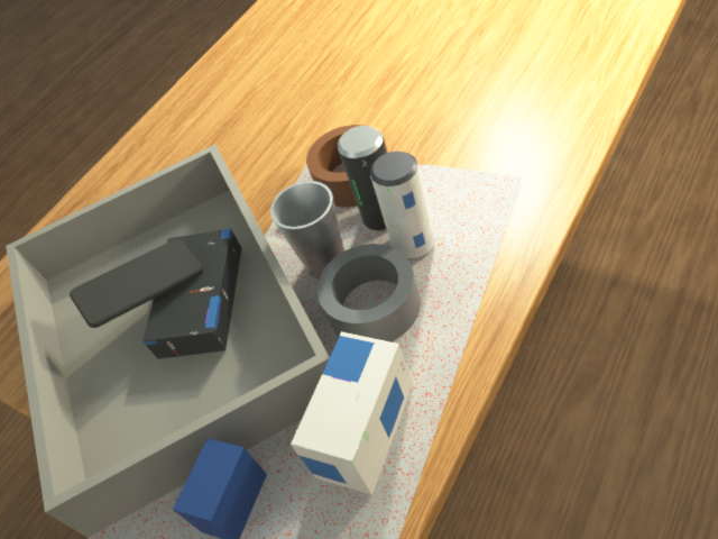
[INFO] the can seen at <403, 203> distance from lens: 75.4 centimetres
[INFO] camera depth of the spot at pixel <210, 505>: 62.6 centimetres
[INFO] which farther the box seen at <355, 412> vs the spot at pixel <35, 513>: the spot at pixel <35, 513>
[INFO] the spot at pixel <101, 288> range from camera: 81.9 centimetres
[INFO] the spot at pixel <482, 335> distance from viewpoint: 74.6 centimetres
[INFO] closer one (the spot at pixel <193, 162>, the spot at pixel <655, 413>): the spot at pixel <193, 162>
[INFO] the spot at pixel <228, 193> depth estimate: 98.2 centimetres
